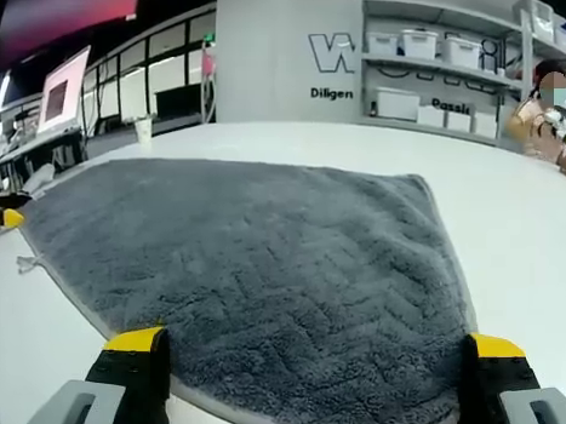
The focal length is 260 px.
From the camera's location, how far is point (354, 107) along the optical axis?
8.151 ft

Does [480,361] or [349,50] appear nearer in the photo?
[480,361]

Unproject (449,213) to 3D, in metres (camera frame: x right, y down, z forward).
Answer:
(0.177, 0.001, 0.234)

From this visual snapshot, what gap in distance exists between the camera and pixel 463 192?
29.7cm

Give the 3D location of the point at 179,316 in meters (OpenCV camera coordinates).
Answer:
(-0.059, 0.058, 0.127)

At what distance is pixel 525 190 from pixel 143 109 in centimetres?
536.1

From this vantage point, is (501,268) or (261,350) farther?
(501,268)

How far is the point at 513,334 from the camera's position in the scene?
0.089 m

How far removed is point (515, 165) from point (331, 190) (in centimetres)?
66.9

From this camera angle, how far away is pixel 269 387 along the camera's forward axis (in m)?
0.089

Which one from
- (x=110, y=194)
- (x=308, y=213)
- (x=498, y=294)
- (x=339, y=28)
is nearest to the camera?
(x=498, y=294)

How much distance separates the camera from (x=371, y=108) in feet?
7.190

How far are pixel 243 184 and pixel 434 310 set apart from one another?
10.25 inches

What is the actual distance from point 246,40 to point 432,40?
203.8 centimetres

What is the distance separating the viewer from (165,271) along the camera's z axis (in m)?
0.164

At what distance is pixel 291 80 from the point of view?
259.8 cm

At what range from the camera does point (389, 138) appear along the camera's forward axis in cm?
69.8

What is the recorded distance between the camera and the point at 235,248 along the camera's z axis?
0.621ft

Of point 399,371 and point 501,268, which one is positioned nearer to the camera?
point 399,371

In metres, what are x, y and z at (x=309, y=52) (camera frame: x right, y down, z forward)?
(0.250, -1.739, 2.398)

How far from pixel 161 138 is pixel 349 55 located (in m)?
2.241

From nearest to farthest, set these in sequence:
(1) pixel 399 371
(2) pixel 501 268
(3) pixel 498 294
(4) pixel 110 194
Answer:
(1) pixel 399 371 < (3) pixel 498 294 < (2) pixel 501 268 < (4) pixel 110 194

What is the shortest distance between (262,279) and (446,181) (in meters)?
0.334
